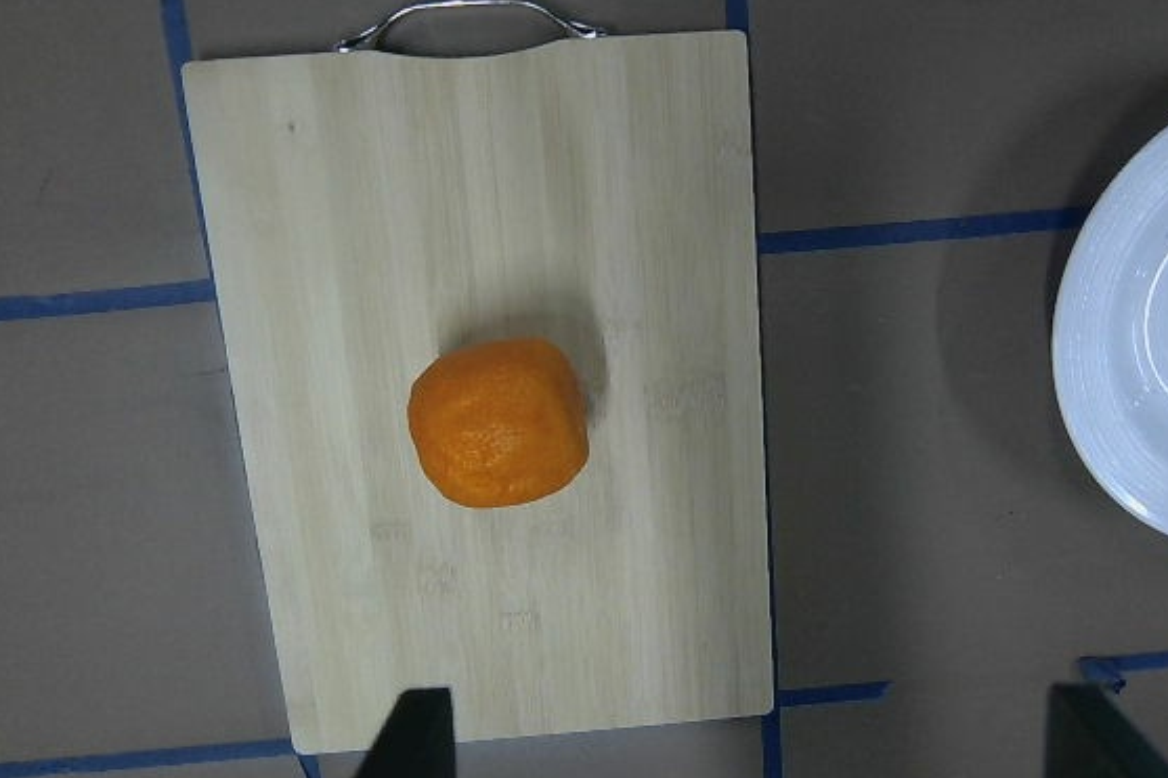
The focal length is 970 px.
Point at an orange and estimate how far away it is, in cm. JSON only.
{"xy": [495, 407], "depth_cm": 38.8}
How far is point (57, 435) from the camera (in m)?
0.455
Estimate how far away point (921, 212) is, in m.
0.453
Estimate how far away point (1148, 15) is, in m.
0.438
